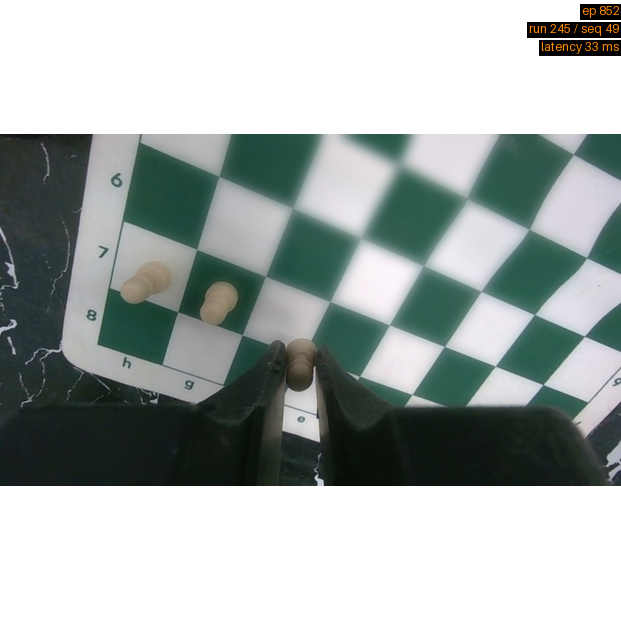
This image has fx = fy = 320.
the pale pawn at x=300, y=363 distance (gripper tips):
18 millimeters.
